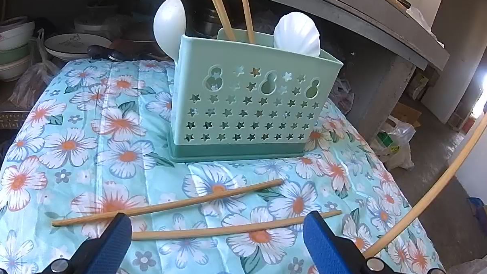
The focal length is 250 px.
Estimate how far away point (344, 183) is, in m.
0.31
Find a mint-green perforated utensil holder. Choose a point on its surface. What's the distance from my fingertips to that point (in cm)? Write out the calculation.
Where the fingertips would meet: at (218, 215), depth: about 13.1 cm
Mint-green perforated utensil holder: at (244, 100), depth: about 25.3 cm
Ahead = object depth - fingertip depth = 25.3 - 13.1 = 12.2 cm
Right of the fingertips: about 2.7 cm
Down from the fingertips: about -8.7 cm
Total distance = sqrt(ahead^2 + right^2 + down^2) = sqrt(12.2^2 + 2.7^2 + (-8.7)^2) = 15.2 cm
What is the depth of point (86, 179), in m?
0.22
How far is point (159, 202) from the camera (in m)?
0.23
